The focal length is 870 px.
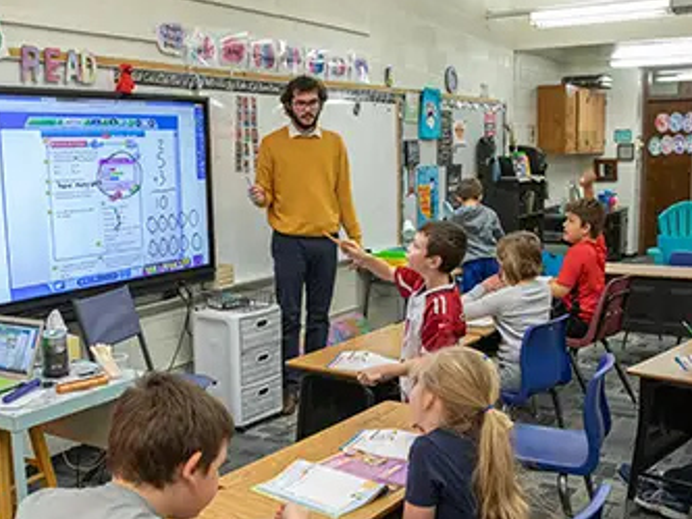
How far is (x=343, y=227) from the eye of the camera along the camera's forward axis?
530 centimetres

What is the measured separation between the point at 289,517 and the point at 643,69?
10.7 meters

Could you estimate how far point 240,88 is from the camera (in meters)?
5.14

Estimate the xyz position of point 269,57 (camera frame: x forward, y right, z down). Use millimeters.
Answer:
(5378, -479, -1246)

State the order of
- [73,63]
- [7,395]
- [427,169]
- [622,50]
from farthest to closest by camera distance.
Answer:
[622,50]
[427,169]
[73,63]
[7,395]

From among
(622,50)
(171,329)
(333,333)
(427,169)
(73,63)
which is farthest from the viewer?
(622,50)

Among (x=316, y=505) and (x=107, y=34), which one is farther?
(x=107, y=34)

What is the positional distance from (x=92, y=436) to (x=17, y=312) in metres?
0.73

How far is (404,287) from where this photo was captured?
3932 mm

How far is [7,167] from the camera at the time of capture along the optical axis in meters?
3.69

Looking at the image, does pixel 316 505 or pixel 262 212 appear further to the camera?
pixel 262 212

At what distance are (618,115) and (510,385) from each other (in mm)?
8103

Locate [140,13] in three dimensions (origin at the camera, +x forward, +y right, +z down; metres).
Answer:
(4.46, -1.06, -1.27)

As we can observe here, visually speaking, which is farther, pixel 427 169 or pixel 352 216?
pixel 427 169

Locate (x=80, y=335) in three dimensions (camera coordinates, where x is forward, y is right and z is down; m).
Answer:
(4.20, -1.32, 0.37)

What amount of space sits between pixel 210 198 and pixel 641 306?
330 cm

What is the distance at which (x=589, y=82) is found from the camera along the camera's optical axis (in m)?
10.2

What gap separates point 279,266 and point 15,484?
2.42 meters

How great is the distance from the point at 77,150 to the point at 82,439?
1386 millimetres

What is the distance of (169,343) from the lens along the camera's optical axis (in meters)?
4.77

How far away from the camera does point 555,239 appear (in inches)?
355

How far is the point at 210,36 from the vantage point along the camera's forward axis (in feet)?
16.2

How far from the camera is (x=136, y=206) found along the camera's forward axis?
4.36m
